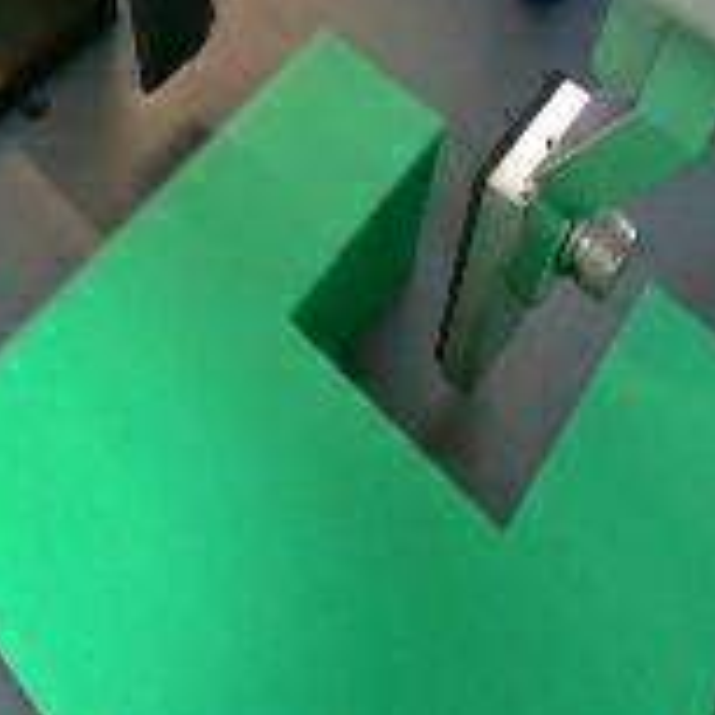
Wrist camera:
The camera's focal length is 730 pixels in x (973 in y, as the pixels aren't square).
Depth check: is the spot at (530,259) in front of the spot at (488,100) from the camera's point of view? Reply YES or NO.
YES
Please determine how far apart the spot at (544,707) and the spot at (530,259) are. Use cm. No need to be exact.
5 centimeters
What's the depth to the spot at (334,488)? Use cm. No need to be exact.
10 centimeters
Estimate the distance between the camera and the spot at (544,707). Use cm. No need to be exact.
10 centimeters
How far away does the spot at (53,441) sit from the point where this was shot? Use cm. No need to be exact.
10 centimeters
